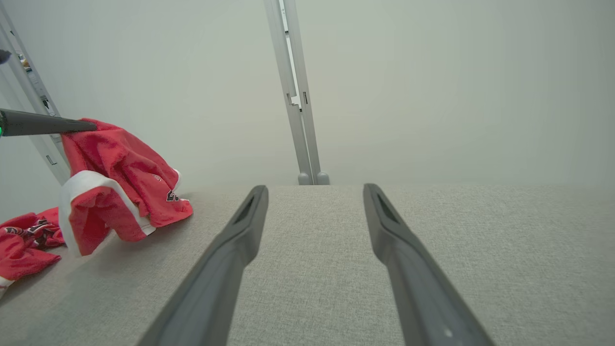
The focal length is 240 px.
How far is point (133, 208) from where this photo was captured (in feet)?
1.004

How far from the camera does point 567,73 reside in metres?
0.530

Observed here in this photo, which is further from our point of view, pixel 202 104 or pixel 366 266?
pixel 202 104

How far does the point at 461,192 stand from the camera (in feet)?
1.223

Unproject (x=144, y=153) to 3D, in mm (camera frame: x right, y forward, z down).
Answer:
(-244, 354, -30)

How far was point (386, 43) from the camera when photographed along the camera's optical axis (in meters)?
0.600

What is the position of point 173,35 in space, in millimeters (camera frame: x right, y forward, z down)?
(-412, 722, -423)

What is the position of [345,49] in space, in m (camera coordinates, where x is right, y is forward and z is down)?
(0.100, 0.630, -0.326)

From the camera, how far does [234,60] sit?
28.18 inches

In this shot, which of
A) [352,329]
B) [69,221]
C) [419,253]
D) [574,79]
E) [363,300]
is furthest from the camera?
[574,79]

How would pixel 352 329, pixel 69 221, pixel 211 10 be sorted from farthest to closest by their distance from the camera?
1. pixel 211 10
2. pixel 69 221
3. pixel 352 329

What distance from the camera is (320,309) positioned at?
0.746 ft

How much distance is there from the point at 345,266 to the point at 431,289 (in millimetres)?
218

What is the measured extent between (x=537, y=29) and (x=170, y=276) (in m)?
0.849

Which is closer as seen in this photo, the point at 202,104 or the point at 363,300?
the point at 363,300

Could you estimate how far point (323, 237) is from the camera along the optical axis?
1.034ft

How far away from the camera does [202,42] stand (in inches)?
28.03

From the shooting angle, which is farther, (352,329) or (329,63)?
(329,63)

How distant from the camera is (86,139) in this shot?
0.920 feet

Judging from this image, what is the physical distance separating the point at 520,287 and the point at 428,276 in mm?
236

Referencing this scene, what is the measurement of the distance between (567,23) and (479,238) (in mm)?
591

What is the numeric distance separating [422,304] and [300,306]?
0.201 metres

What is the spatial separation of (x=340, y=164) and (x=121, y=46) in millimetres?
834
